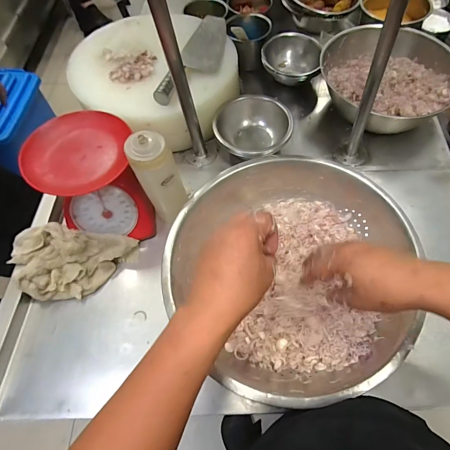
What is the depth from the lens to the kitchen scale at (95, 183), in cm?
53.0
